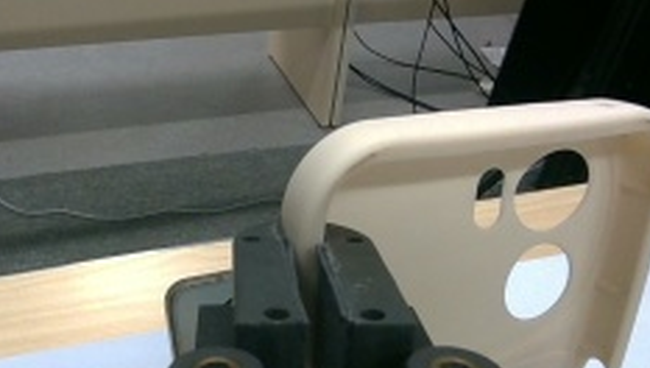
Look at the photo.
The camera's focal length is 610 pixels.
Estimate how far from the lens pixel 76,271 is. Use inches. 17.6 inches.
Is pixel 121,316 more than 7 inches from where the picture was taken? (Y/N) Y.
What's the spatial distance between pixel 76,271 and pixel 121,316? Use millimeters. 62 millimeters.
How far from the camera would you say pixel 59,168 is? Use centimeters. 163.4 centimeters.
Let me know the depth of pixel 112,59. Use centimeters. 220.7 centimeters.
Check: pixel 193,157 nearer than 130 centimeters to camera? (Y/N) N.
